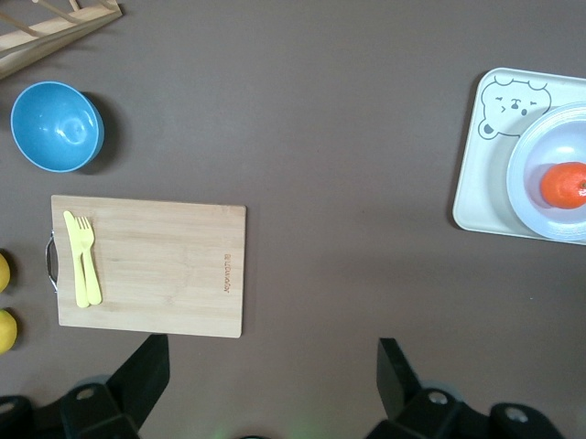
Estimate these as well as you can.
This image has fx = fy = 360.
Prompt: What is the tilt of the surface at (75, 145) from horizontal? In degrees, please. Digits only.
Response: 13

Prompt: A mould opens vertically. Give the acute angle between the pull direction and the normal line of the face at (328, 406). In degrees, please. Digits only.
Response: 0

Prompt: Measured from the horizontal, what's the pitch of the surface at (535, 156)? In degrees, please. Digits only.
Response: 1

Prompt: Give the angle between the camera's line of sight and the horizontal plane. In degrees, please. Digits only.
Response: 81

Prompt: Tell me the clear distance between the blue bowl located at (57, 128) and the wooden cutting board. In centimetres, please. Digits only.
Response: 4.6

